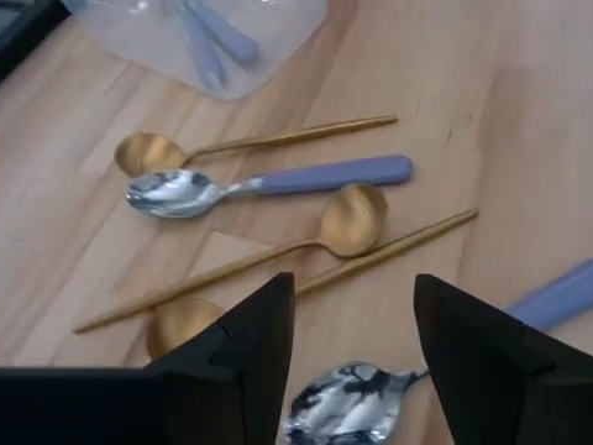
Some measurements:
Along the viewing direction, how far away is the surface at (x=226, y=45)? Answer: 31.1 cm
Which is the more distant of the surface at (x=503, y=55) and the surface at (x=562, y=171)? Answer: the surface at (x=503, y=55)
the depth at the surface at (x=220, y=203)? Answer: 24.5 cm
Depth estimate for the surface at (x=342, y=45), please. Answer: 30.2 cm
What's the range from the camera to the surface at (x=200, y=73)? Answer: 30.7 cm
